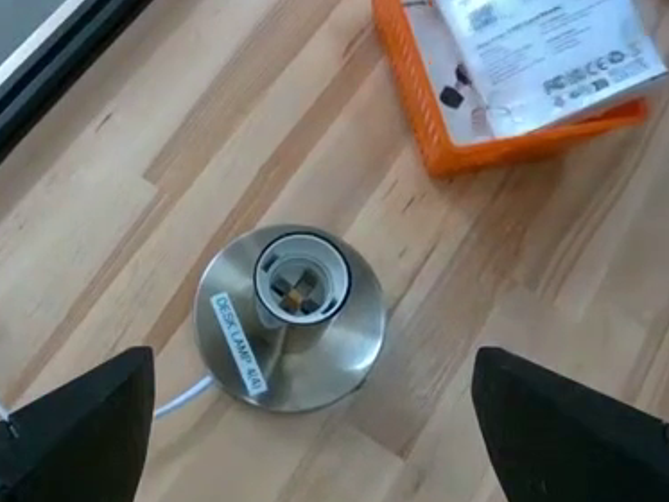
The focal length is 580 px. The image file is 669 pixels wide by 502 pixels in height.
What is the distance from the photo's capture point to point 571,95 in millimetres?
317

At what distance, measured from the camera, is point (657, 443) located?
0.07m

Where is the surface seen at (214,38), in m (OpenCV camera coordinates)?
(-0.076, -0.133, 0.364)

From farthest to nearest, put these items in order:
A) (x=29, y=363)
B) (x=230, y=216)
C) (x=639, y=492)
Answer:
(x=230, y=216) → (x=29, y=363) → (x=639, y=492)

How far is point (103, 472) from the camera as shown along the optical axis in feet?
0.25

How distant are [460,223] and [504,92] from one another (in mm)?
75

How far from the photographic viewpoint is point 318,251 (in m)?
0.24

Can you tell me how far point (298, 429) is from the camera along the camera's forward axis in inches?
11.49

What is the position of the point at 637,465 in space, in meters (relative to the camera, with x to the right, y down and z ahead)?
(0.034, 0.024, 0.068)

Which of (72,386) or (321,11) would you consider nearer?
(72,386)

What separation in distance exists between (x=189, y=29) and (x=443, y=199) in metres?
0.19

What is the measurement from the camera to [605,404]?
8.3 cm

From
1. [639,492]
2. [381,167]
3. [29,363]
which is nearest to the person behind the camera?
[639,492]

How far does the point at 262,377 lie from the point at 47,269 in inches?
5.18

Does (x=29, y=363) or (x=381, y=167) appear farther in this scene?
(x=381, y=167)

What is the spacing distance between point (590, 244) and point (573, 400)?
0.964 feet

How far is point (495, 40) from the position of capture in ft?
1.12

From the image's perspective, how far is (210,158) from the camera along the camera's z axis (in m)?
0.34

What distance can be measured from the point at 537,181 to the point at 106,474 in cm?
33.0

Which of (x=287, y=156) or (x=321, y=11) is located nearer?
(x=287, y=156)

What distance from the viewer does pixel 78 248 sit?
30.6 centimetres

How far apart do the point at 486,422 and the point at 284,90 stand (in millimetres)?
292

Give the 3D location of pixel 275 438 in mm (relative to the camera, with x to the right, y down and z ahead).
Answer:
(-30, 95, 289)
